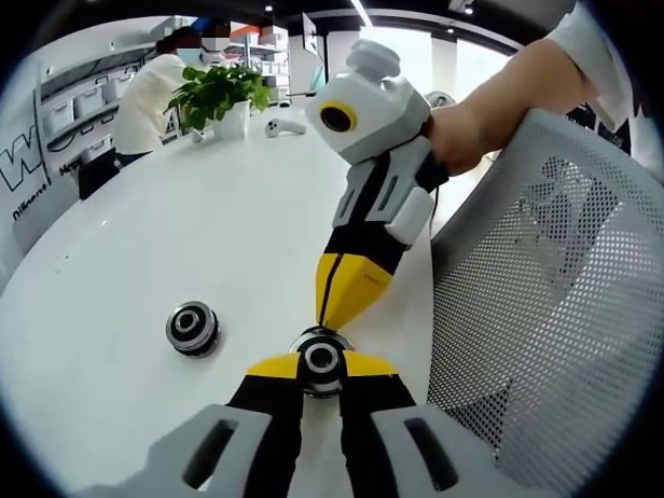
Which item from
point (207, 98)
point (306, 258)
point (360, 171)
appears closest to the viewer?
point (360, 171)

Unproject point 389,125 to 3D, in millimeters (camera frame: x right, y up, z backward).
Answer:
(36, 78, -126)

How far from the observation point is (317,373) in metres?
0.116

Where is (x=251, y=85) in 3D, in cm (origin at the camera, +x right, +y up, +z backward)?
(-26.2, 53.5, -57.2)

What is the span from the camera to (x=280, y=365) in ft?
0.307

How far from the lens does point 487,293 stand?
14.9cm

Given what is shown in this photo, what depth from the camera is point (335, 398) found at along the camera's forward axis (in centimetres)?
12.0

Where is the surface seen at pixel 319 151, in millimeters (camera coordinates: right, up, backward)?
(-28, 218, -478)

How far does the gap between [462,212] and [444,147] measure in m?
0.087

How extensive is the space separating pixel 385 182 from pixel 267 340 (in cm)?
13.5

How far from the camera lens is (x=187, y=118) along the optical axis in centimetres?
55.6

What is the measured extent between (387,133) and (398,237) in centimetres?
7.0

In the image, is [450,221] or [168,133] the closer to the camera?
[450,221]

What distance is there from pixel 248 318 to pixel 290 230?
0.116 m

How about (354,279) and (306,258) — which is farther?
(306,258)

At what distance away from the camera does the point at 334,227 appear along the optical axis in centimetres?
16.8

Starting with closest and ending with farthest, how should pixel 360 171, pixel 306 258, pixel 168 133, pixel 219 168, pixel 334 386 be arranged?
pixel 334 386 < pixel 360 171 < pixel 306 258 < pixel 219 168 < pixel 168 133

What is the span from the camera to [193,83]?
513mm

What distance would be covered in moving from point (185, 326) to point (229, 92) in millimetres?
707

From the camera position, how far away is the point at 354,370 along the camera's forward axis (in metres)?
0.091

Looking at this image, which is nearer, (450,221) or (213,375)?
(213,375)

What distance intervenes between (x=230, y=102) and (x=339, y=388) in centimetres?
77.3

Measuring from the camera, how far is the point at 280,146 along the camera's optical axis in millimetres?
530
